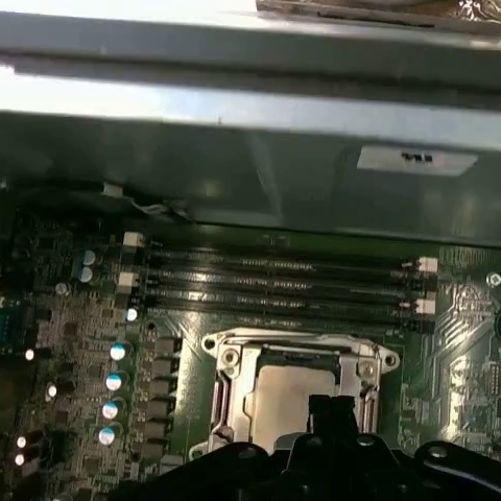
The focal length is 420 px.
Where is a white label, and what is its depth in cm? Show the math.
Pixel: (407, 161)
Opposite edges: (359, 157), (472, 165)
Span in the image = √((472 − 359)² + (165 − 157)²) = 113 px
Actual span ≈ 3.1 cm
Depth = focal length × actual span / span in the image = 420 × 3.1 / 113 = 11.5 cm
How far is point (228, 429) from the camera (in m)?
0.206
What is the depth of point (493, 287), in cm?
21.8
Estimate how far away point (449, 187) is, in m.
0.132
